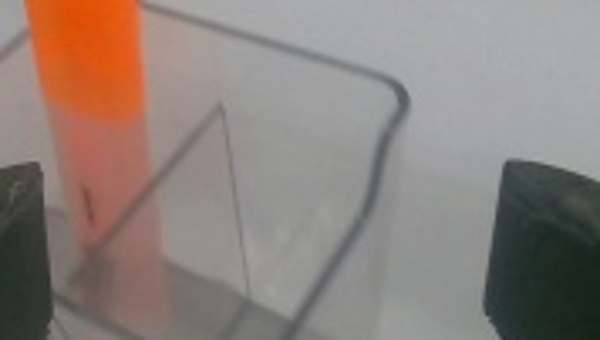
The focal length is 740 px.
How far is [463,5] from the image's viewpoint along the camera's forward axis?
0.318 m

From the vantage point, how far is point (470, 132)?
26.8 centimetres

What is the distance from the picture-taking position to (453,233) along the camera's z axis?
0.781 feet

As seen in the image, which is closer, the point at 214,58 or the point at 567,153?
the point at 214,58

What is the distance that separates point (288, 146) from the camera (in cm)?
15.8

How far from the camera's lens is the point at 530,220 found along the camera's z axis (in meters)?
0.094

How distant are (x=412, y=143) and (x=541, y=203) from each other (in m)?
0.173

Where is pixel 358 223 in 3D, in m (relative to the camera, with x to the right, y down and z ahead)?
(0.010, 0.010, 0.129)

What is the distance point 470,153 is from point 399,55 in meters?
0.057

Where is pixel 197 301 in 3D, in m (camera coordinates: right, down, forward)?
(-0.027, 0.035, 0.190)

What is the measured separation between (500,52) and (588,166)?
6.3 cm

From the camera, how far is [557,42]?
30.1cm

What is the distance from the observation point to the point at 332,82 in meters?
0.143

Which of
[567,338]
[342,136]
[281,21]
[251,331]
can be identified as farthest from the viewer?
[281,21]

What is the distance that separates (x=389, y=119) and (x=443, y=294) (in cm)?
10.1

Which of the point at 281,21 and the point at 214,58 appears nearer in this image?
the point at 214,58

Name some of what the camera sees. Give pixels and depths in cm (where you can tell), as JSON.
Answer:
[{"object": "organizer", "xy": [315, 257]}, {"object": "marker", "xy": [85, 136], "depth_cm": 16.7}]

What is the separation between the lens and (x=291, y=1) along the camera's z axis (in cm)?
32.3
